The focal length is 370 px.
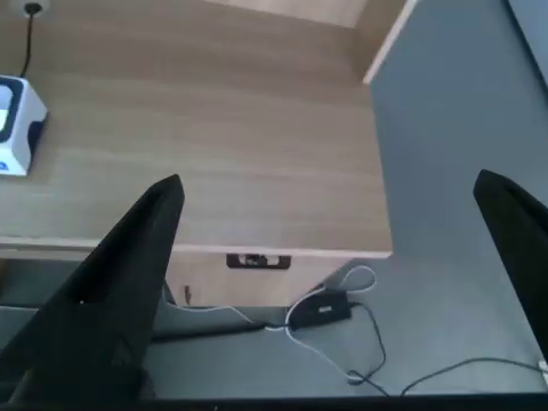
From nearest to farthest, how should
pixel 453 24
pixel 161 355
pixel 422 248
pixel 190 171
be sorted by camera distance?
1. pixel 190 171
2. pixel 161 355
3. pixel 422 248
4. pixel 453 24

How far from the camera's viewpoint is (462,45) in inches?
70.29

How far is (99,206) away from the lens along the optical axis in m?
0.514

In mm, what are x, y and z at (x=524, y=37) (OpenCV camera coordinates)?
(1346, -906, 1906)

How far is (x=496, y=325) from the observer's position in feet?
4.215

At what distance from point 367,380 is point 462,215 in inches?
29.27

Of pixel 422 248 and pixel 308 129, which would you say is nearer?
pixel 308 129

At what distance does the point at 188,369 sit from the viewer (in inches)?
42.60

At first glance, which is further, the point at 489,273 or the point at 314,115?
the point at 489,273

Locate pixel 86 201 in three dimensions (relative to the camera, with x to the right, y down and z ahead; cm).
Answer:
(-24.9, -0.5, 51.3)

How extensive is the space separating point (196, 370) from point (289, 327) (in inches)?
11.49

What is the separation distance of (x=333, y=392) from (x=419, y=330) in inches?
14.07

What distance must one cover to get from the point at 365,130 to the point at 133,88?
0.388m

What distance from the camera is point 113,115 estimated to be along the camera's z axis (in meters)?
0.567

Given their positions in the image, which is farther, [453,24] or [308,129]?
[453,24]

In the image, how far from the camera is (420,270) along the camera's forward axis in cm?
131.6

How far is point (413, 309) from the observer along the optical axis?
4.118 ft

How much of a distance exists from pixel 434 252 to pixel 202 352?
0.878 meters

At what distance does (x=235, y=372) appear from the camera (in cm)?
109.4

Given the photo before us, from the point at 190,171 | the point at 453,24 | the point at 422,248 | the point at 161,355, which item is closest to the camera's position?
the point at 190,171

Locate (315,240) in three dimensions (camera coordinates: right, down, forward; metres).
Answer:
(0.062, 0.052, 0.552)

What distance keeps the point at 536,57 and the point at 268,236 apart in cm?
200.4

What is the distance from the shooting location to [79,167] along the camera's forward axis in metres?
0.529
